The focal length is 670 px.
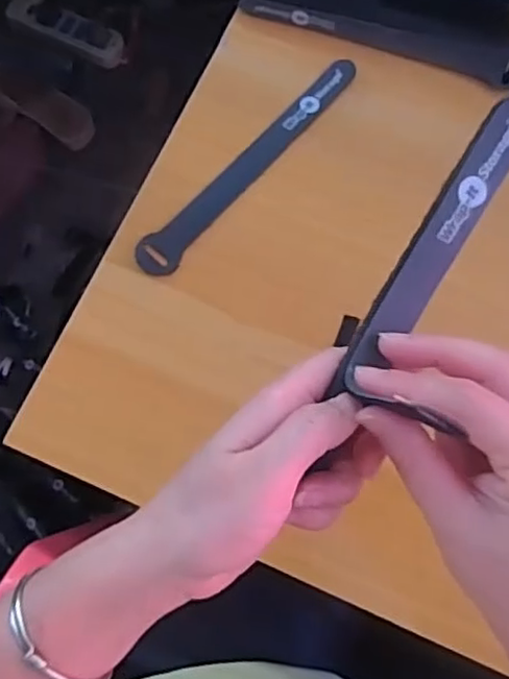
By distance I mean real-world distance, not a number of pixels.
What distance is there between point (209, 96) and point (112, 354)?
19.0cm

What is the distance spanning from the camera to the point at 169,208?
1.393ft

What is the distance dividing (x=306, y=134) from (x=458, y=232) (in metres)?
0.191

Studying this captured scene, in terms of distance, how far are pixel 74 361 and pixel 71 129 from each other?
0.683m

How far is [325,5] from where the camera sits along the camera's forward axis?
460 mm

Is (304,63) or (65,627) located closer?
(65,627)

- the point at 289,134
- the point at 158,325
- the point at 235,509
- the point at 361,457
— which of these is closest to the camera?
the point at 235,509

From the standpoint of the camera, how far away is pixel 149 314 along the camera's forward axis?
404 millimetres

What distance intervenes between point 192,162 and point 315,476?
234mm

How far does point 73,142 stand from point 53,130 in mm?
32

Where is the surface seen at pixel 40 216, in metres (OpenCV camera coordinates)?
(-0.305, -0.177, 0.953)

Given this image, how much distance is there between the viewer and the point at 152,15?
3.443ft

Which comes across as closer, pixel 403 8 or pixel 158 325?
pixel 158 325

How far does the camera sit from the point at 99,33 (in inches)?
41.06

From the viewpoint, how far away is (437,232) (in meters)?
0.283

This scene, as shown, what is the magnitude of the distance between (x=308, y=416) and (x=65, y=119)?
2.760 ft

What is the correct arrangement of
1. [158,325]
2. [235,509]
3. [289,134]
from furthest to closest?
[289,134] → [158,325] → [235,509]

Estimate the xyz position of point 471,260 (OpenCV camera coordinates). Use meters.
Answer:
(0.137, -0.050, 0.418)

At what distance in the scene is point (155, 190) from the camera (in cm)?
42.7

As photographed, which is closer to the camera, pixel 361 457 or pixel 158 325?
pixel 361 457

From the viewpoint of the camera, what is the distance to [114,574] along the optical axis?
26.2cm

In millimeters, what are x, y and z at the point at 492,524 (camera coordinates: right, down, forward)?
(89, 68, 254)

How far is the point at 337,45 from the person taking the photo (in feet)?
1.517
